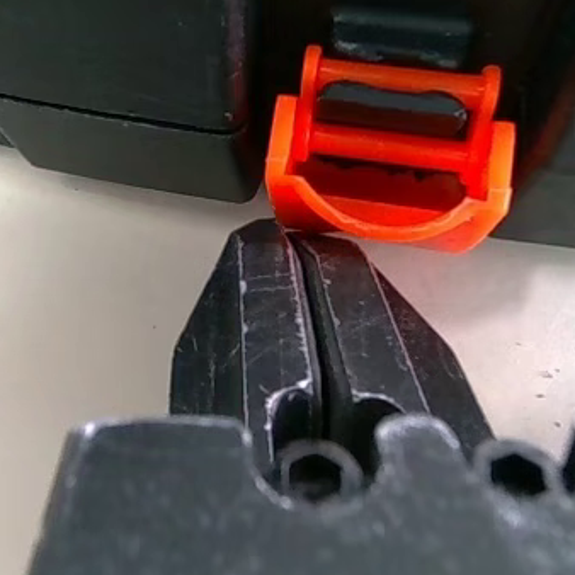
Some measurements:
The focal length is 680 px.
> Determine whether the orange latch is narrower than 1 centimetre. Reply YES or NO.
NO.
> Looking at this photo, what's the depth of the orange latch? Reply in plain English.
The picture puts the orange latch at a depth of 8.4 centimetres.
